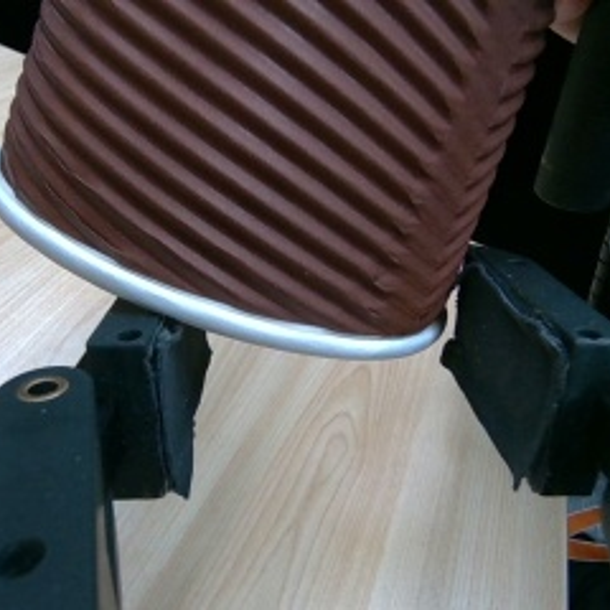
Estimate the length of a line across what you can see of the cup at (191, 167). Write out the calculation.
Physical size ≈ 7.6 cm
Endpoints: (3, 167), (494, 167)
Size in the image = 494 − 3 = 491 px
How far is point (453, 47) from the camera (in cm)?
7.2
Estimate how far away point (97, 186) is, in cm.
7.8
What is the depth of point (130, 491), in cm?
8.6
